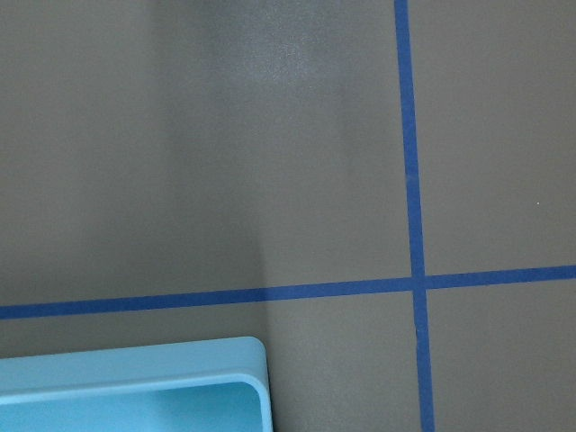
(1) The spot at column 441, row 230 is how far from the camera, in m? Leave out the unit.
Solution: 0.315
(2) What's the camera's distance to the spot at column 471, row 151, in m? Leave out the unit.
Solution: 0.315
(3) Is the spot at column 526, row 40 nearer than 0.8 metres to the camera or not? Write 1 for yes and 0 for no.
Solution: 1
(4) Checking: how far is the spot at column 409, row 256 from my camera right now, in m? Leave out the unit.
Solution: 0.315
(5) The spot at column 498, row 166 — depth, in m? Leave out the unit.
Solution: 0.315
